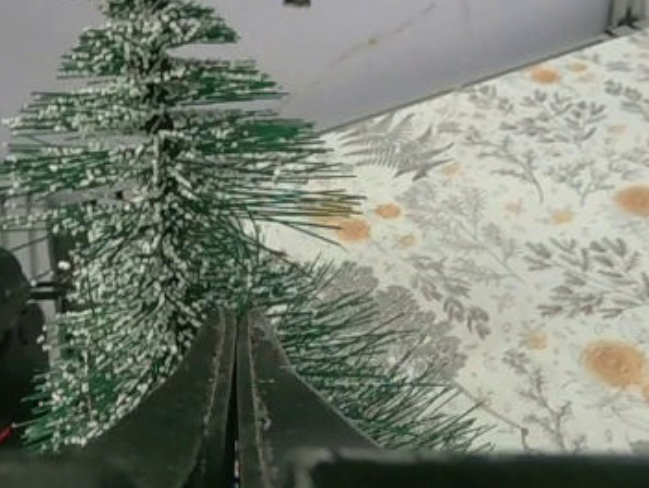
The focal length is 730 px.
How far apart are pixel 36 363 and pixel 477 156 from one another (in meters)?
0.45

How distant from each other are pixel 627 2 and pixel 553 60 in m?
0.16

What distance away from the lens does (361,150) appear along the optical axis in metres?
0.75

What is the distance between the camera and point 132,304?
0.15 meters

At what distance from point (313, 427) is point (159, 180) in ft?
0.24

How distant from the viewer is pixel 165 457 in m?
0.07

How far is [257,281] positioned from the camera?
0.15 m

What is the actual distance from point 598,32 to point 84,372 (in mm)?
924

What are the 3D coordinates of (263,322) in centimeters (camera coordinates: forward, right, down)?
(13.3, -1.1, 1.4)

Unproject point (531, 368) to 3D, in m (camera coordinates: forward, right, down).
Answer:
(0.523, 0.143, 0.087)

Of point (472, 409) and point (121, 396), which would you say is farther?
point (472, 409)

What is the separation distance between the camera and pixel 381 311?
0.58m

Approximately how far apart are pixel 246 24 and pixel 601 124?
0.37m

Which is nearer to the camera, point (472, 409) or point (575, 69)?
point (472, 409)

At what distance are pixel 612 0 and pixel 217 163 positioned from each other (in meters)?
0.90

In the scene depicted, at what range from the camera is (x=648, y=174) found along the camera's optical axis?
0.67 meters

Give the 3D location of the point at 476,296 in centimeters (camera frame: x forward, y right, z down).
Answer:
(58.0, 11.6, 4.1)

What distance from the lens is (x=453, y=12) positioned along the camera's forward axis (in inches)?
33.37

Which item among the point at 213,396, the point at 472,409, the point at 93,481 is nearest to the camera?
the point at 93,481

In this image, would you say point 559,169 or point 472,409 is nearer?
point 472,409

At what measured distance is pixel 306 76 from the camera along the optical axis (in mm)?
825

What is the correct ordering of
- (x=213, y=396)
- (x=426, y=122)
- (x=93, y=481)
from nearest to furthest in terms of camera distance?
1. (x=93, y=481)
2. (x=213, y=396)
3. (x=426, y=122)

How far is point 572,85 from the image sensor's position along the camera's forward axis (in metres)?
0.79
